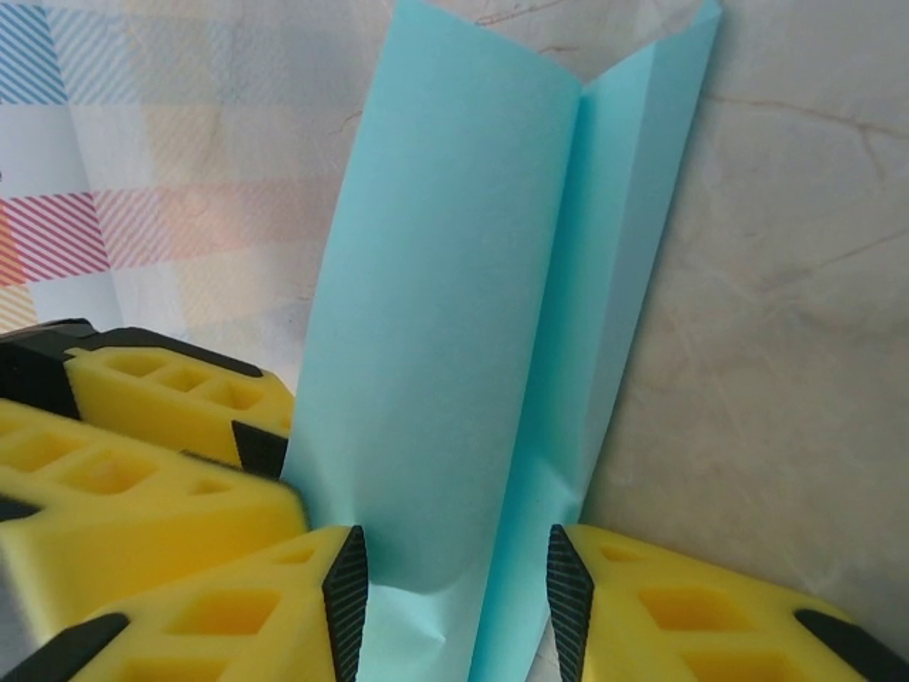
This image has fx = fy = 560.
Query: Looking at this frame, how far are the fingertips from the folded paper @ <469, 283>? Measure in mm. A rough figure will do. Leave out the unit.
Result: 46
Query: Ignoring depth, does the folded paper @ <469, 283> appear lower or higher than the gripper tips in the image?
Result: higher
